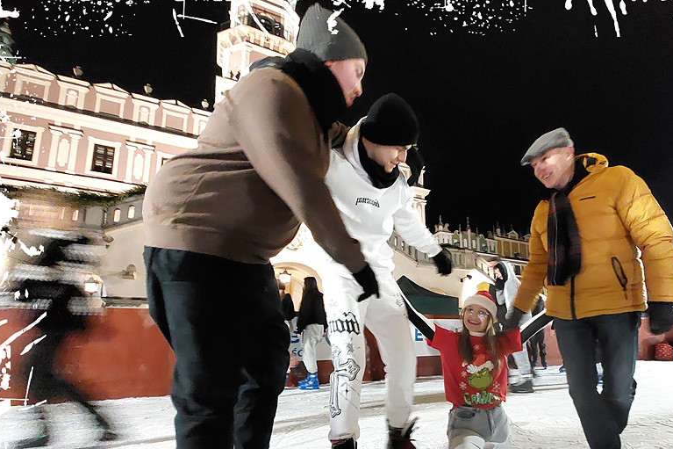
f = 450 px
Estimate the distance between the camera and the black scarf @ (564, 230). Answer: Roughly 211 cm.
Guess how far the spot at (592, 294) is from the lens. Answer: Estimated at 202 cm.
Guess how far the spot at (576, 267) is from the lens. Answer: 207 cm from the camera.
